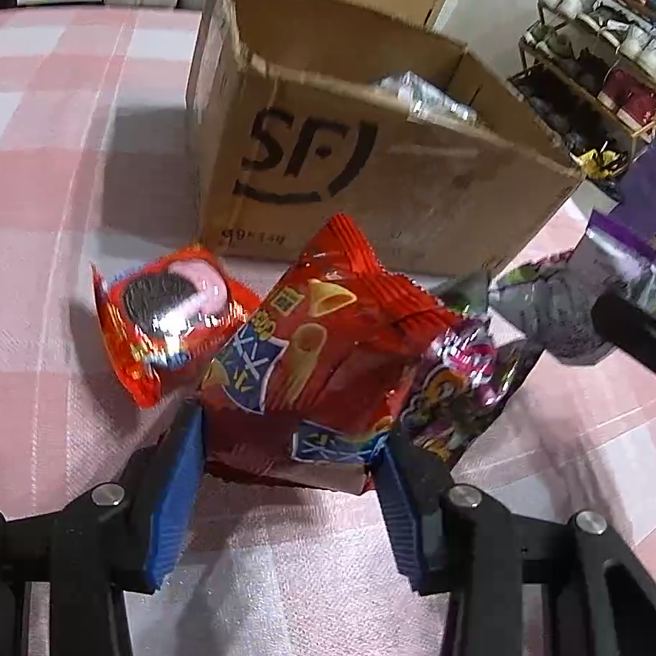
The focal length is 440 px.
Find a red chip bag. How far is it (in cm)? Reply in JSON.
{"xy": [305, 393], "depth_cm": 9.7}
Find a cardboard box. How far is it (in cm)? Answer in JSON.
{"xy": [297, 141], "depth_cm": 17.1}
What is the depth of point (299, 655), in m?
0.12
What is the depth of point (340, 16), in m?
0.26
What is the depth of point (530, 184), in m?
0.20
